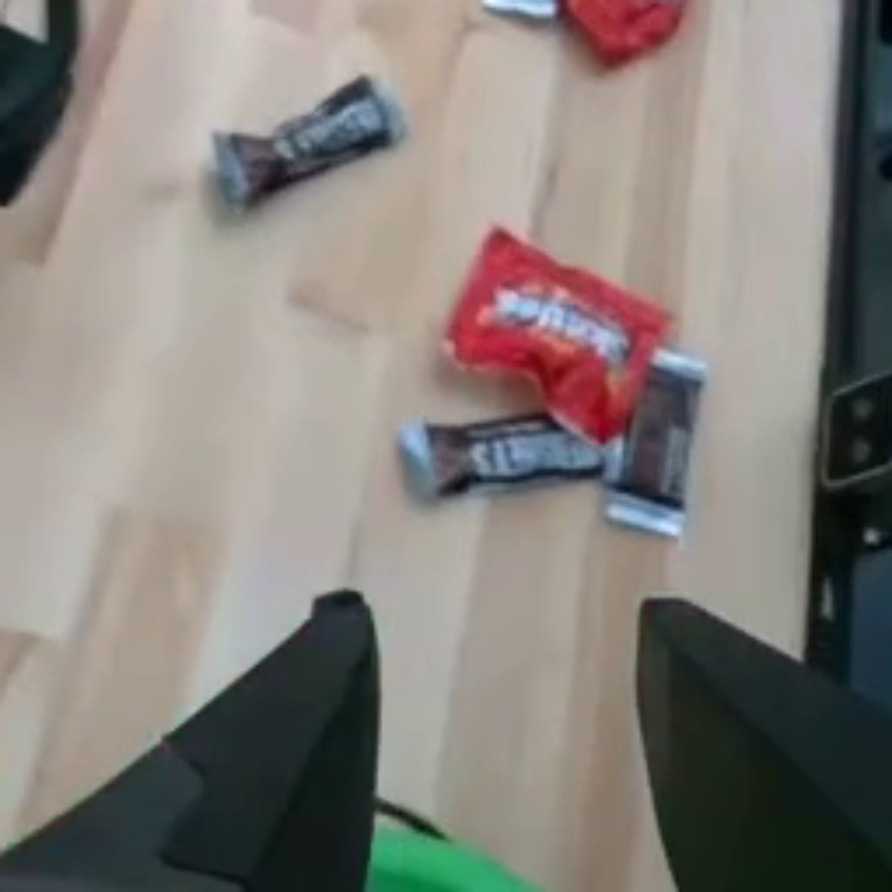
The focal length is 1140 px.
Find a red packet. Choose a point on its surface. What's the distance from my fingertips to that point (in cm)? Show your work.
Where the fingertips would meet: at (513, 646), depth ≈ 11.0 cm
Red packet: at (550, 327), depth ≈ 44.2 cm
Forward = object depth - fingertip depth = 44.2 - 11.0 = 33.2 cm
Right of the fingertips ≈ 4.5 cm
Down from the fingertips ≈ -6.6 cm
Distance = √(forward² + right² + down²) = √(33.2² + 4.5² + (-6.6)²) = 34.1 cm
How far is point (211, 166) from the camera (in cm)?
44.1
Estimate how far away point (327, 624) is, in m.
0.097
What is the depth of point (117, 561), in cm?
38.9
